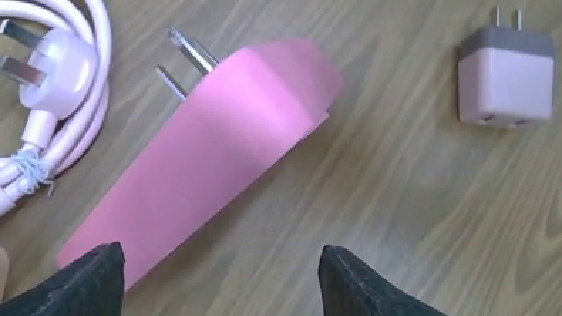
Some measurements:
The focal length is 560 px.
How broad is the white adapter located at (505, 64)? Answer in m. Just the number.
0.045

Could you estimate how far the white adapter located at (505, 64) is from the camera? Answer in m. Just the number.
0.269

